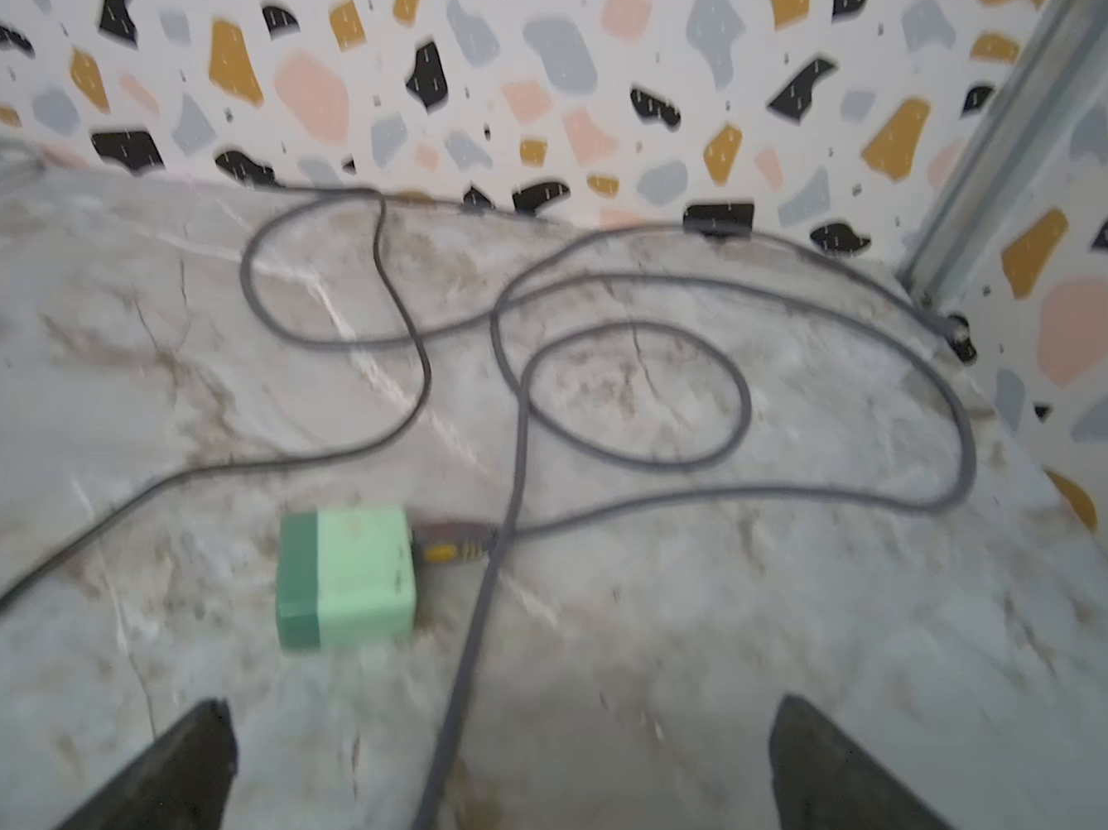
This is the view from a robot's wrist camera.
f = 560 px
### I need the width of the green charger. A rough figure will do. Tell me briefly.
Edge to edge, the green charger spans 4 cm.

